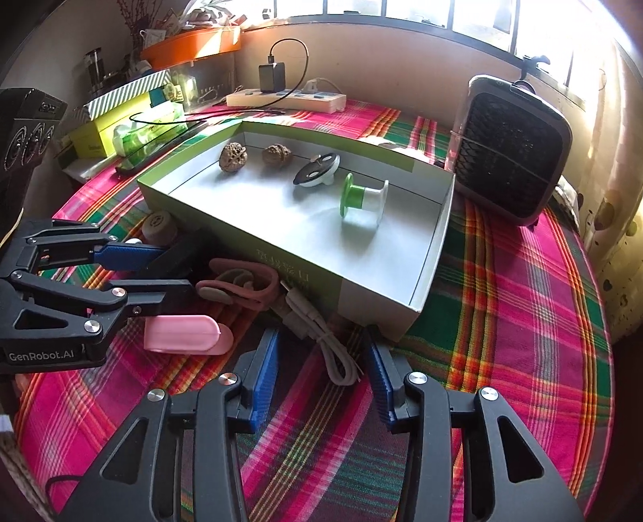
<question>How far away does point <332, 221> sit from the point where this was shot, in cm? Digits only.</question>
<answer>18.2</answer>
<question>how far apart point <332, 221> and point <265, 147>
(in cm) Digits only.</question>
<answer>14.9</answer>
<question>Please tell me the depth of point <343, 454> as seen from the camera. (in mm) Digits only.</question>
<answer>91</answer>
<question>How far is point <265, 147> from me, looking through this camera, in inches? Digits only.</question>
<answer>10.1</answer>
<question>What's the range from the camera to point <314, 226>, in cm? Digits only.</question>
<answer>17.9</answer>
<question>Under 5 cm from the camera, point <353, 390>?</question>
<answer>no</answer>
